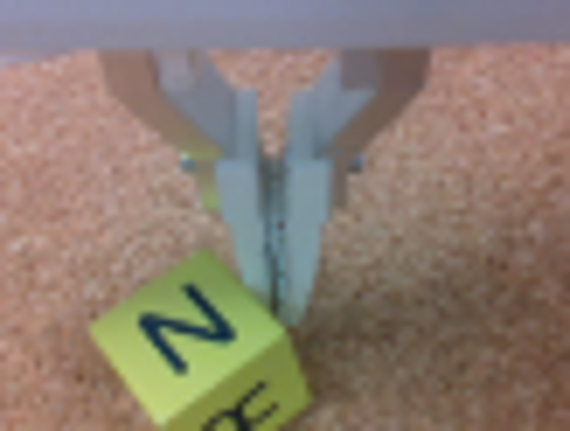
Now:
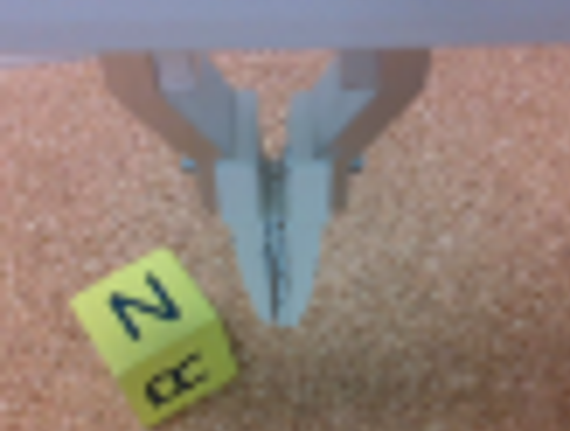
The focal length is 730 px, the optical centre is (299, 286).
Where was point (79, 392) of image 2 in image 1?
out of view
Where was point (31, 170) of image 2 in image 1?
[11, 182]
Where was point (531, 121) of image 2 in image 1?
out of view
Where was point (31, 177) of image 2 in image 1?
[11, 190]
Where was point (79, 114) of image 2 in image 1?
[65, 114]
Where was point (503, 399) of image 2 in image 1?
out of view
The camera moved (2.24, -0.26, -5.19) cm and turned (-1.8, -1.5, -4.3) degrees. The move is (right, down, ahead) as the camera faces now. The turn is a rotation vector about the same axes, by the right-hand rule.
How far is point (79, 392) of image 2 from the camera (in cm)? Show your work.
Match in image 1: out of view, so can't triangulate
Estimated depth ≈ 24.4 cm
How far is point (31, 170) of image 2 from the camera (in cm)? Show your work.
Match in image 1: (11, 182)
Lens distortion: small
Corrected for the turn = (11, 182) rotated by (1.8, 1.5, 4.3) degrees = (41, 139)
Shift in y = 139 - 170 = -31 px
Pixels from centre = 139 - 286 = -147 px
Depth = (focal length × move down - pixels from centre × move ahead) / shift = (730 × (-0.26) - (-147) × (-5.19)) / (-31) = (-189.8 - 762.93) / (-31) = -952.73 / (-31) = 30.7 cm
